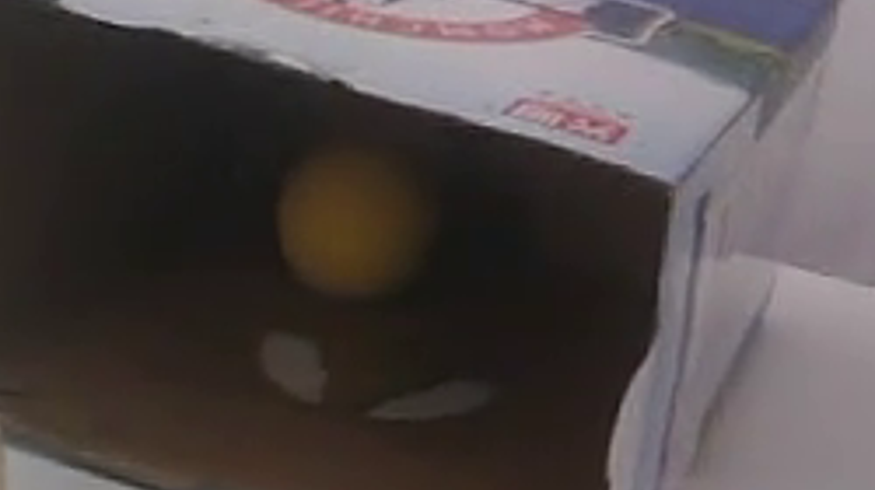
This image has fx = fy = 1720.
the cardboard box located at (103, 75) camera distance (inches) = 22.3
d(the yellow tennis ball located at (358, 215), the cardboard box located at (103, 75)) (inches) = 4.0
the yellow tennis ball located at (358, 215) width (real) (inches) = 2.2
